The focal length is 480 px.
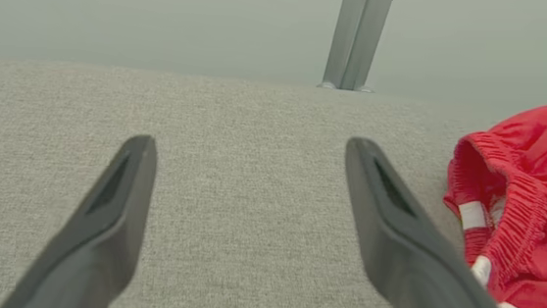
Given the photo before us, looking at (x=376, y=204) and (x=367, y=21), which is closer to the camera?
(x=376, y=204)

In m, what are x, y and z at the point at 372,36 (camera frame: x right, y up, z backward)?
(0.158, 0.190, -0.773)

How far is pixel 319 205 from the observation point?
0.311m

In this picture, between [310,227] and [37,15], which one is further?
[37,15]

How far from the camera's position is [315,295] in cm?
25.4

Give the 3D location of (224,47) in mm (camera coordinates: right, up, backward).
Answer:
(-77, 171, -753)

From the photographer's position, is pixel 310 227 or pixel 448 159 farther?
pixel 448 159

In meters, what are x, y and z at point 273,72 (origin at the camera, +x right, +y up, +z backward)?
(-0.001, 0.136, -0.784)

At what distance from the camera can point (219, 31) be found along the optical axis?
73.7 cm

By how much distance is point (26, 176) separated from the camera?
0.288 meters

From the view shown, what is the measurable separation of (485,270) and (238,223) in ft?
0.435

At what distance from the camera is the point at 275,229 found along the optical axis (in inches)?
11.31

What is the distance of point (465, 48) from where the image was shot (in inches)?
31.42

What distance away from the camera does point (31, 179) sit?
28.5 cm

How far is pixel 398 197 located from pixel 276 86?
38.3 centimetres

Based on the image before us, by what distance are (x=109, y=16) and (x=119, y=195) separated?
2.268 ft

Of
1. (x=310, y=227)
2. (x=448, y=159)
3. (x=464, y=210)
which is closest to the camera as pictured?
(x=310, y=227)

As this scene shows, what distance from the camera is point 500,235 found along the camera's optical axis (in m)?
0.222

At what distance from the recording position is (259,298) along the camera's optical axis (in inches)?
9.66

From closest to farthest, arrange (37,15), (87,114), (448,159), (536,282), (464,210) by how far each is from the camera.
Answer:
(536,282) < (464,210) < (87,114) < (448,159) < (37,15)

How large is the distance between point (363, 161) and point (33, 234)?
0.710 ft

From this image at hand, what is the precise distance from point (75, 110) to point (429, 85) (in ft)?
2.092

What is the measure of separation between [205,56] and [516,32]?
50.4 cm
